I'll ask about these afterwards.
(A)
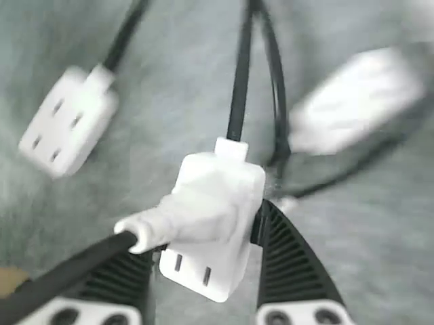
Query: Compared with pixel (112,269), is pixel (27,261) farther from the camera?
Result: Yes
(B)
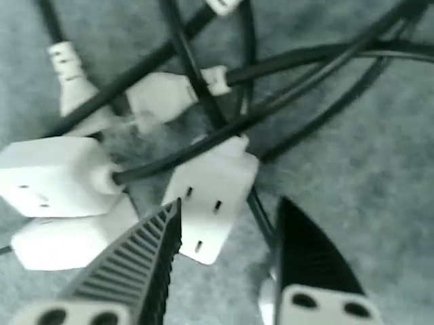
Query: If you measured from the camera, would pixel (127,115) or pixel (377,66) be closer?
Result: pixel (377,66)
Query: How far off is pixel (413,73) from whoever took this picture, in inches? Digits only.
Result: 4.2
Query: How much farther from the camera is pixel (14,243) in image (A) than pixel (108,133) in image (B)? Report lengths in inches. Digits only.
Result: 2.7
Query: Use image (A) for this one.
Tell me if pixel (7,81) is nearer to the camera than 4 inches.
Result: No
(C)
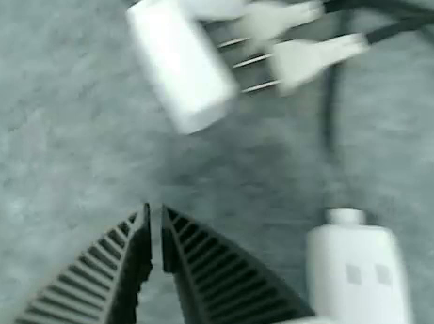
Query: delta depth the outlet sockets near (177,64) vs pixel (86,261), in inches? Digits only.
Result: 2.4
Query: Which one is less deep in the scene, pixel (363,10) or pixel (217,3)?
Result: pixel (217,3)
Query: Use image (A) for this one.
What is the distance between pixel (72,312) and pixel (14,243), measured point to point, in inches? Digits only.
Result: 6.6
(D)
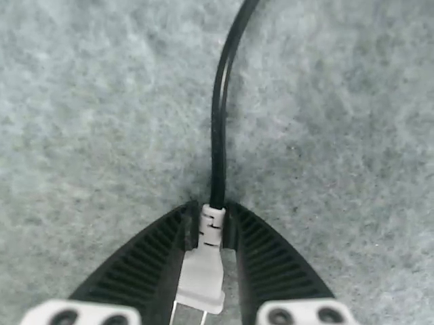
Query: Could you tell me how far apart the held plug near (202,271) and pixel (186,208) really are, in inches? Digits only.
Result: 1.1
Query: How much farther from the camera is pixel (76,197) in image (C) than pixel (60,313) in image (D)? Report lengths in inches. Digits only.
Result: 4.0
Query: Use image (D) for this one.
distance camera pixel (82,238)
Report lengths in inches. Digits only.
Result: 4.6
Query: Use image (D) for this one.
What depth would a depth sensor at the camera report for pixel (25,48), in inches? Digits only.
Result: 3.7
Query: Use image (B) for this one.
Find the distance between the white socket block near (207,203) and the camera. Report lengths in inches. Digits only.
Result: 4.9
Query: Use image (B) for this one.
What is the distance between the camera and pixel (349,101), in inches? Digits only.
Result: 4.4
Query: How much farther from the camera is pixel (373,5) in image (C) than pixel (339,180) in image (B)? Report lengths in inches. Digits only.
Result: 3.2
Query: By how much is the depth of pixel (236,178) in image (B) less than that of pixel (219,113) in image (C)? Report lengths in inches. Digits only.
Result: 2.1
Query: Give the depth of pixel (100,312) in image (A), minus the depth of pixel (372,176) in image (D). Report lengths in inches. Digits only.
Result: -2.1
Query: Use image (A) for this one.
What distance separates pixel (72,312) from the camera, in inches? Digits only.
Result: 2.8
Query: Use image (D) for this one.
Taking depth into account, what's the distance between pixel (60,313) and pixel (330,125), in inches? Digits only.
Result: 4.0
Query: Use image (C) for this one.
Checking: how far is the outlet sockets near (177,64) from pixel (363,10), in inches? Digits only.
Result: 4.2
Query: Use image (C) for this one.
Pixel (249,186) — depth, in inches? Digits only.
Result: 7.2
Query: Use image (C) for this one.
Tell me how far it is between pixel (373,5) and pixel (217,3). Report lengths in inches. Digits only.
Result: 3.2
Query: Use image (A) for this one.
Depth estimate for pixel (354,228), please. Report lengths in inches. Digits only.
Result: 7.1
